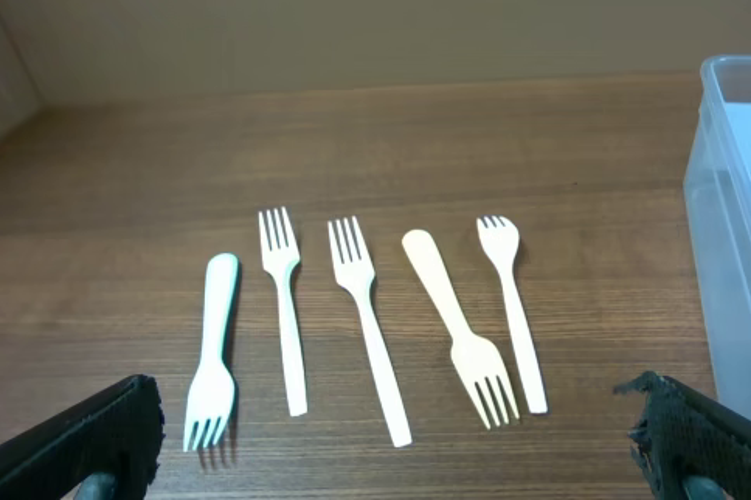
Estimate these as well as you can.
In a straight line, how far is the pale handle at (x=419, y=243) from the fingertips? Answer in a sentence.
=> The pale handle at (x=419, y=243) sits 27.6 centimeters from the gripper's fingertips.
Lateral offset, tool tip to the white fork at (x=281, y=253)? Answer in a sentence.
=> The side-to-side move that centers the gripper on the white fork at (x=281, y=253) is 9.1 centimeters left.
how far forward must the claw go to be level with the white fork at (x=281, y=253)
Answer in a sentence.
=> Along where the gripper points, the separation between its tips and the white fork at (x=281, y=253) is 25.4 centimeters.
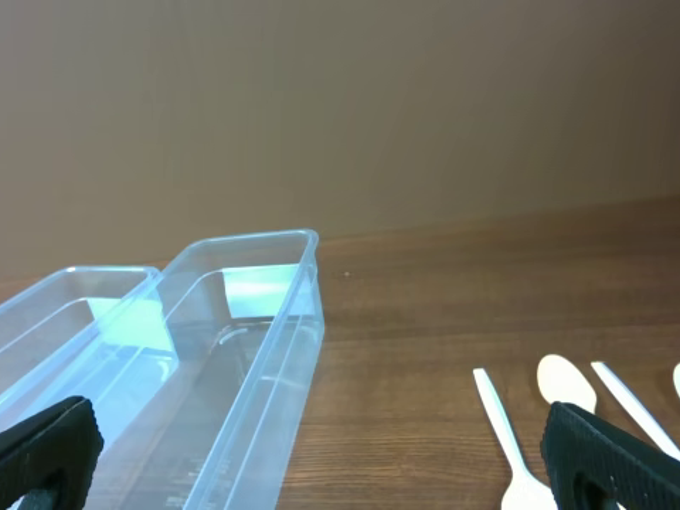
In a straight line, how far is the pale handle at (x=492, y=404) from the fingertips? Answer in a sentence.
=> The pale handle at (x=492, y=404) sits 27.2 centimeters from the gripper's fingertips.
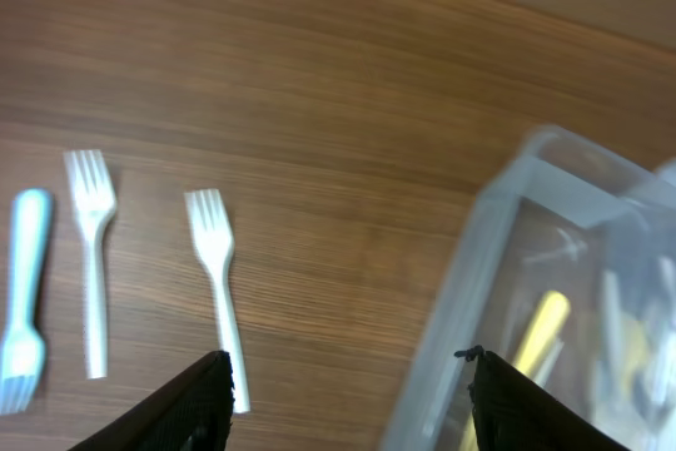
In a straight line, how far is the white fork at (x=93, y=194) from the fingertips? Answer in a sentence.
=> The white fork at (x=93, y=194) sits 30.9 centimeters from the gripper's fingertips.
